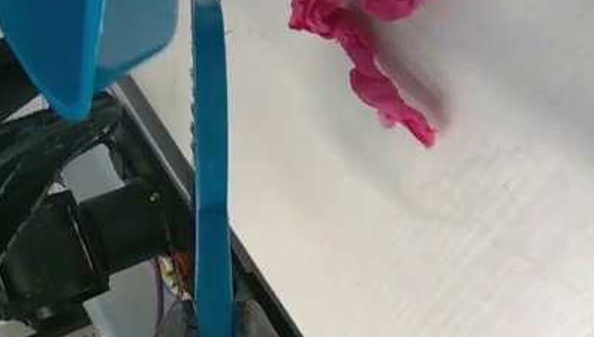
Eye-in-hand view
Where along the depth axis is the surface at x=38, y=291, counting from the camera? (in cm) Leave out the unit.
43.2
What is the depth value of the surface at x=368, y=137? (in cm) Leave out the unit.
28.3
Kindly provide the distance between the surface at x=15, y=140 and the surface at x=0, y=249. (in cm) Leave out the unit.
4.6
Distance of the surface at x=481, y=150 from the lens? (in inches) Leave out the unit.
9.2
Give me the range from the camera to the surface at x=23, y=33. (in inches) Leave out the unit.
5.4
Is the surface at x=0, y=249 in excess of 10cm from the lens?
Yes
